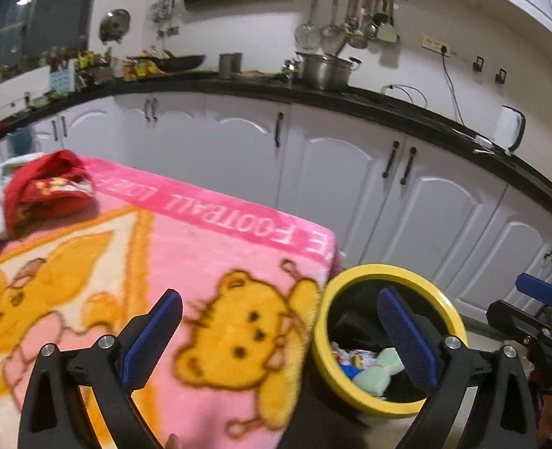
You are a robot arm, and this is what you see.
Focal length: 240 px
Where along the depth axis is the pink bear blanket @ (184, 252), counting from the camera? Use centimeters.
31.3 cm
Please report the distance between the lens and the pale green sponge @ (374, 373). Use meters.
0.359 m
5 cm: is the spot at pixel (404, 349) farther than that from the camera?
Yep
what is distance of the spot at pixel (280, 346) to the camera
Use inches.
8.7 in
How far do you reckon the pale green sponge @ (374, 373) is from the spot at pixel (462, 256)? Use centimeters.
61.4 cm
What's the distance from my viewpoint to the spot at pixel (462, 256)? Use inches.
26.7 in
